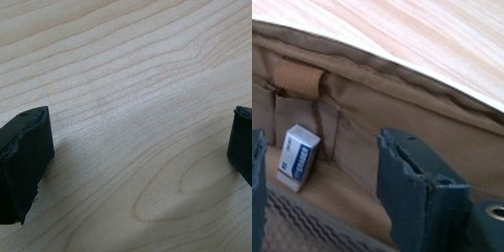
**I need to know which is nearer the camera, the surface at (417,49) or the small white eraser at (300,156).**
the small white eraser at (300,156)

**I need to know which is nearer the camera, the surface at (363,24) or the surface at (320,200).**
the surface at (320,200)

**I need to know which is nearer the camera, the surface at (255,94) or the surface at (423,106).**
the surface at (423,106)

**How far from the camera would you say the surface at (276,10) is? (Unit: centimetres) No need to be exact. Write numbers in words.**
thirty centimetres

